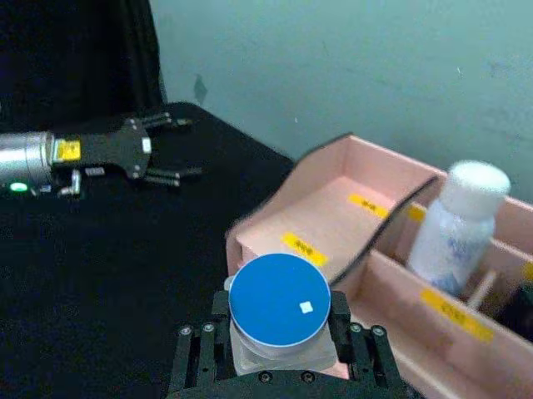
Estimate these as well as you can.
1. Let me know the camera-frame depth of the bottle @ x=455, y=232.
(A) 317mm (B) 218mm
B
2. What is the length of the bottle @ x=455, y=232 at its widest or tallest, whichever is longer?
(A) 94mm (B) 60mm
A
